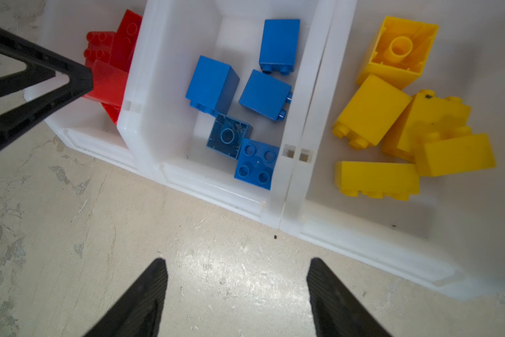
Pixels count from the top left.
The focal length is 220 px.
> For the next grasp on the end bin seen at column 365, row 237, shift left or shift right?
right
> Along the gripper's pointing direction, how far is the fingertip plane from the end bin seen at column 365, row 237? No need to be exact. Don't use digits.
forty-one millimetres
